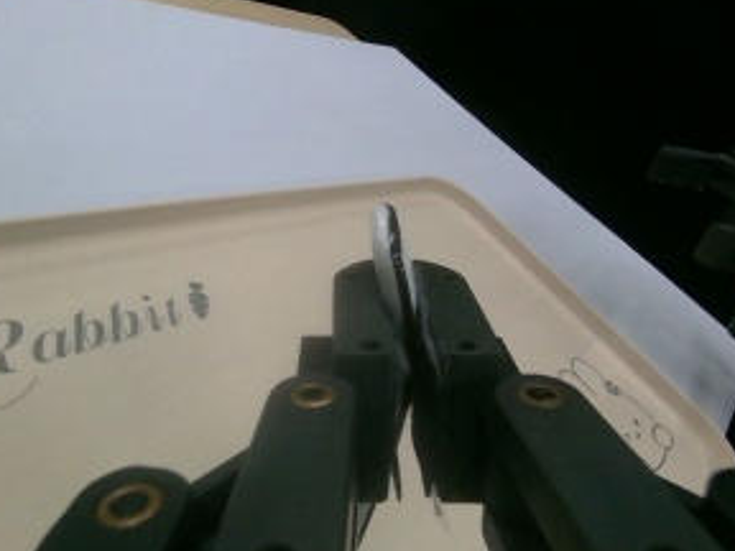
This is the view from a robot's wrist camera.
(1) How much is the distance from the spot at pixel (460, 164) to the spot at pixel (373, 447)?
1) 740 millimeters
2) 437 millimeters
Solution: 2)
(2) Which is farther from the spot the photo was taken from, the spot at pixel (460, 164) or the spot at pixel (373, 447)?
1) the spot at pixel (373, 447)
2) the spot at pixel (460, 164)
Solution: 2)
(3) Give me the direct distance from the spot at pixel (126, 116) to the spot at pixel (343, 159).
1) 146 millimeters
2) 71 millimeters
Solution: 1)
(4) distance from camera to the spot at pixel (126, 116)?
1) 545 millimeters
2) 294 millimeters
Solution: 2)
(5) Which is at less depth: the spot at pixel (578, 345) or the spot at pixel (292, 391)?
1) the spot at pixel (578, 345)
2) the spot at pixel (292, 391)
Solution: 2)
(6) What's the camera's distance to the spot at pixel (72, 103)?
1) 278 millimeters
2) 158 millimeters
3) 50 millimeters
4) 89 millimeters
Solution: 1)
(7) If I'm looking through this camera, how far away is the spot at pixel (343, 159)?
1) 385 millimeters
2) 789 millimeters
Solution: 1)
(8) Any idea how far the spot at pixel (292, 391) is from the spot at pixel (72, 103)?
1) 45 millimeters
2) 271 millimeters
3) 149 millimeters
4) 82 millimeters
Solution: 2)
